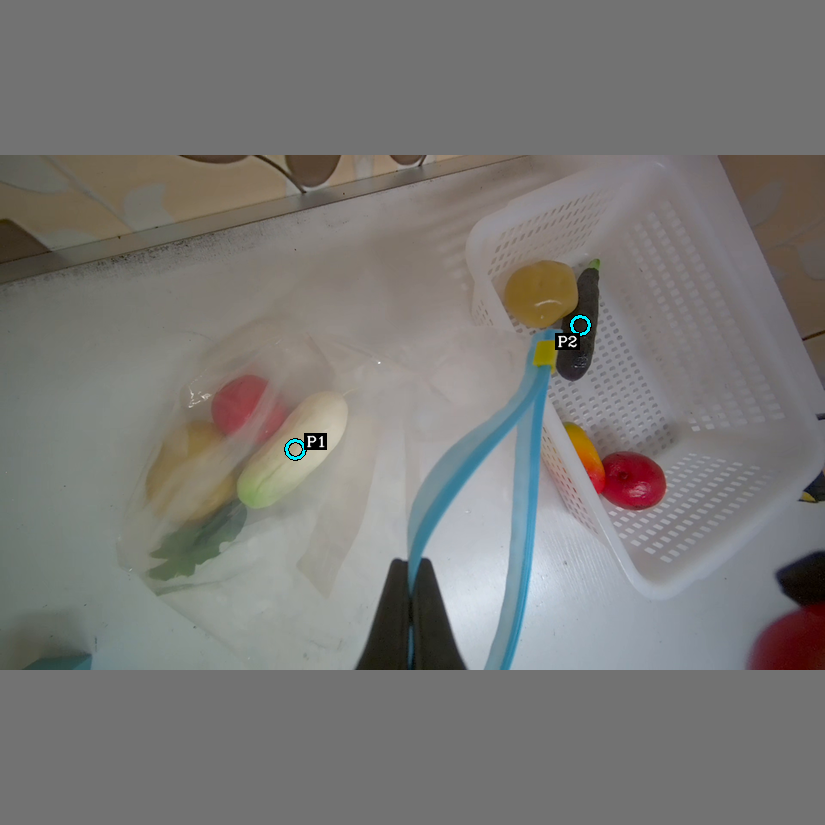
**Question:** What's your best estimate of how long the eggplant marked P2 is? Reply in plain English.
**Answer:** About 14.2 cm, I think.

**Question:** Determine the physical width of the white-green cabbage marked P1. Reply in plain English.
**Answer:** Maybe 4.9 cm.

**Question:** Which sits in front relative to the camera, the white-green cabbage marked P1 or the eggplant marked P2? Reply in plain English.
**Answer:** The white-green cabbage is in front.

